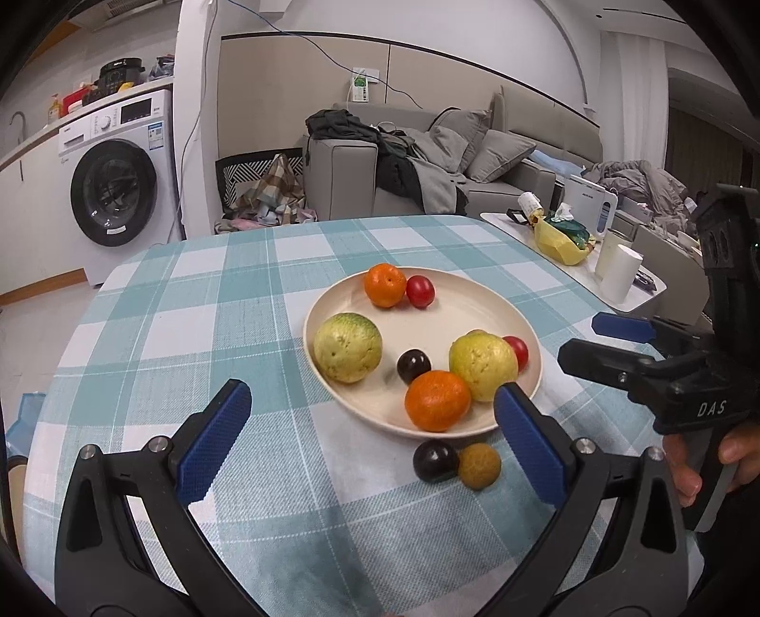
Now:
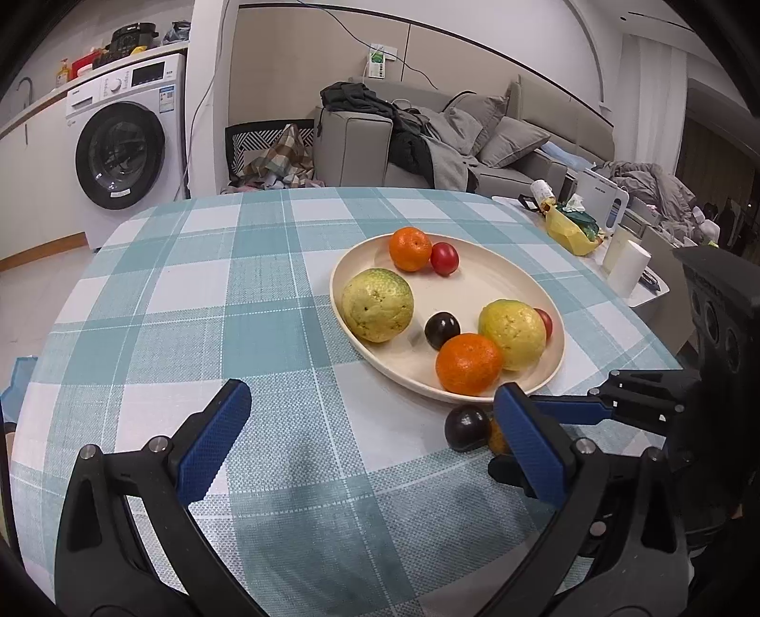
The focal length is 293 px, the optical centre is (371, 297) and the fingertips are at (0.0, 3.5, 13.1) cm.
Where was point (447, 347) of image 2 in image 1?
[413, 386]
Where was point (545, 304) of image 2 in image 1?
[522, 330]
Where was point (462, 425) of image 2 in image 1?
[429, 460]
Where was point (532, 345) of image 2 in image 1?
[501, 377]
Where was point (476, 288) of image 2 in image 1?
[451, 320]
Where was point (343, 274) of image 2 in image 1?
[319, 316]
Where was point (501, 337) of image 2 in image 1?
[469, 372]
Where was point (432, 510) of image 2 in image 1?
[402, 538]
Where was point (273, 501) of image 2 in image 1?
[256, 529]
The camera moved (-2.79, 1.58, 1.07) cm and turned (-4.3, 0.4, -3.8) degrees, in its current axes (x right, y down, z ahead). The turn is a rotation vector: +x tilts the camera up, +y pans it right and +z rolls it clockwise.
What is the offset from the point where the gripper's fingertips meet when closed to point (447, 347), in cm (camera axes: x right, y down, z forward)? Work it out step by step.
Match in image 1: (413, 386)
Lens distortion: small
With the camera's turn undone = (413, 386) rotated by (4.3, -0.4, 3.8) degrees = (405, 365)
Parallax in x = 405 - 447 = -42 px
Pixels from centre = 405 - 371 = 34 px
Depth = (focal length · move right - pixels from centre · move ahead) / parallax = (293 · (-2.79) - 34 · 1.07) / (-42) = (-817.47 - 36.38) / (-42) = -853.85 / (-42) = 20.3 cm
Right of the camera ≈ 5.4 cm
Down from the camera ≈ 3.6 cm
Offset = (right, down, depth) - fingertips = (5.4, 3.6, 20.3) - (0.0, 3.5, 13.1) = (5.4, 0.1, 7.2) cm
Between the fingers? no
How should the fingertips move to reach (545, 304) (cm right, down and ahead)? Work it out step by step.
Match in image 1: (522, 330)
Lens distortion: too large to triangulate
Depth ≈ 26.8 cm
Right of the camera ≈ 18.2 cm
Down from the camera ≈ 0.8 cm
Offset = (right, down, depth) - fingertips = (18.2, 0.8, 26.8) - (0.0, 3.5, 13.1) = (18.2, -2.7, 13.7) cm
Between the fingers? no
